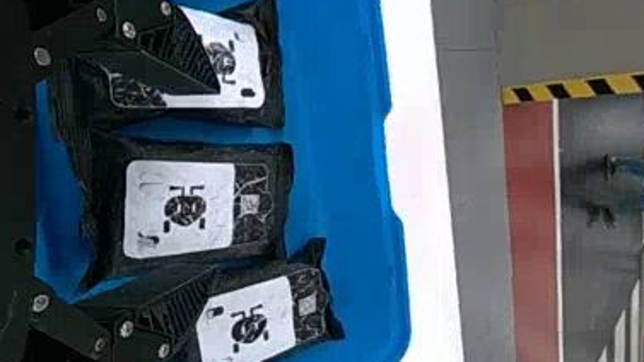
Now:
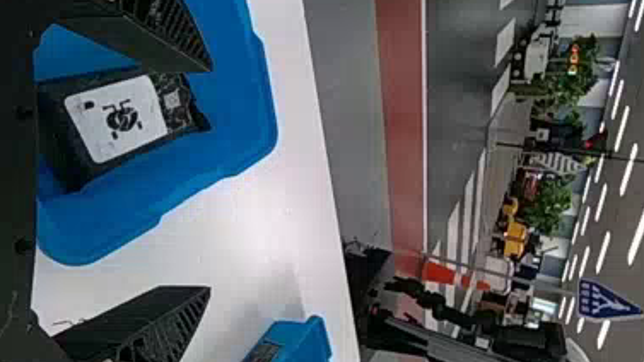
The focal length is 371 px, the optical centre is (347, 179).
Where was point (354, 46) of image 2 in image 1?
[481, 167]
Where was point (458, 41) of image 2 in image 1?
[598, 159]
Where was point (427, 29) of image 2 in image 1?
[562, 148]
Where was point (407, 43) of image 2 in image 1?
[539, 163]
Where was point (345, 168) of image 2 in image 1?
[466, 296]
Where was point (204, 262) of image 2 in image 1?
out of view
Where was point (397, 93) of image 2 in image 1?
[527, 214]
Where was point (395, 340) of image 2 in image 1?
out of view
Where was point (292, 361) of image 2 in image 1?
out of view
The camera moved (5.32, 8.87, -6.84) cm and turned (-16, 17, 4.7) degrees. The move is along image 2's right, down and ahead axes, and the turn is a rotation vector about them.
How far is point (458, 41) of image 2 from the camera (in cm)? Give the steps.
In image 1: (598, 159)
Lens distortion: small
With the camera's turn undone = (598, 159) rotated by (16, -17, -4.7) degrees = (464, 45)
Disparity in x = 464 - 458 = 6 px, too small to triangulate
Depth by eye: about 416.9 cm
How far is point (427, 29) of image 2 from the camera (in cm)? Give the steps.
In image 1: (562, 148)
Lens distortion: small
With the camera's turn undone = (562, 148) rotated by (16, -17, -4.7) degrees = (435, 35)
Disparity in x = 435 - 427 = 8 px, too small to triangulate
Depth by eye: about 327.6 cm
